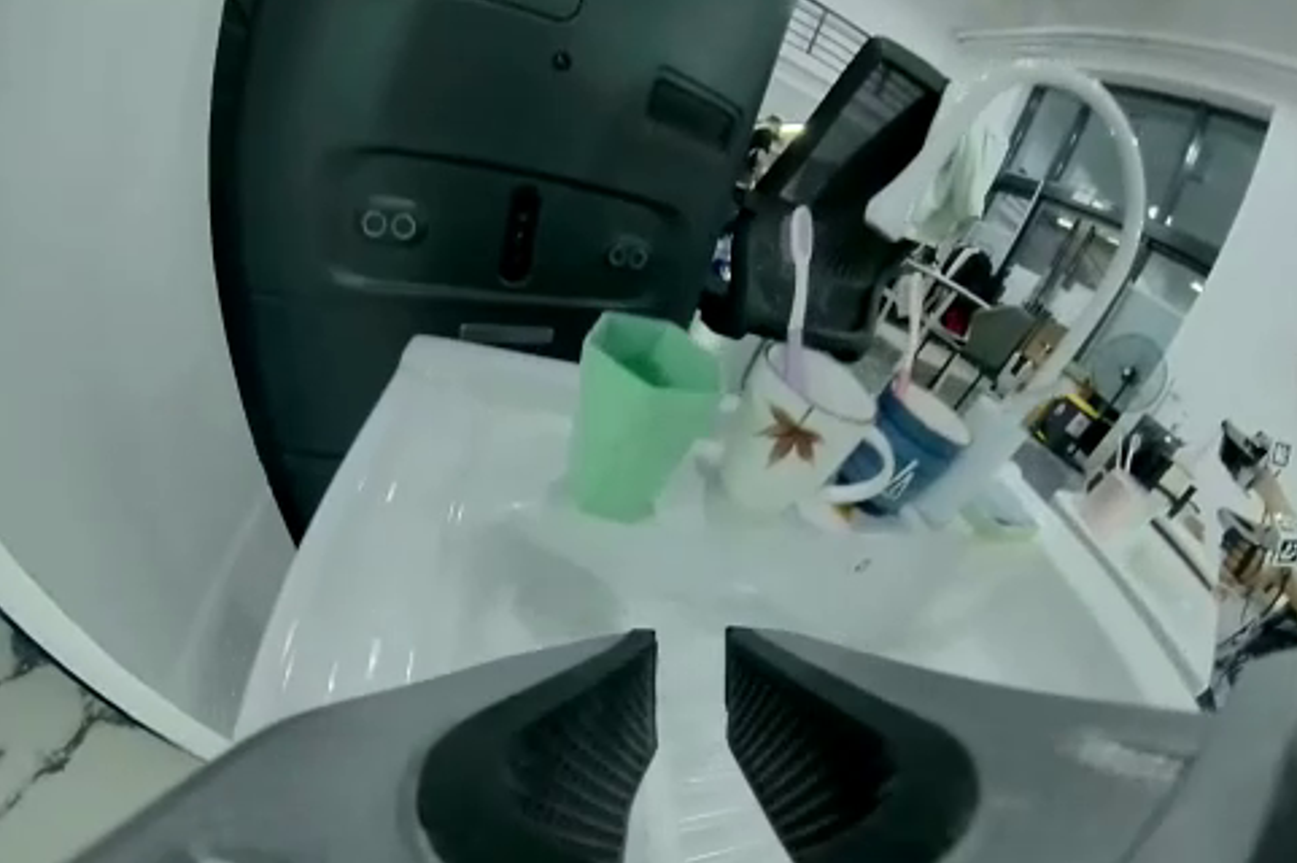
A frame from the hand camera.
longest dimension the green cup near column 645, row 416
A: 10.6 cm
B: 6.7 cm
A
What gripper opening do I need for the green cup near column 645, row 416?
A: 3.3 cm
B: 6.1 cm
C: 1.8 cm
B
Which one is deeper in the image, the green cup near column 645, row 416 or the white toothbrush near column 799, row 273?
A: the white toothbrush
B: the green cup
A
I want to know how far the white leaf-print mug near column 791, row 422 is from the camera.
A: 21.3 cm
B: 2.2 cm
C: 4.7 cm
D: 10.0 cm
A
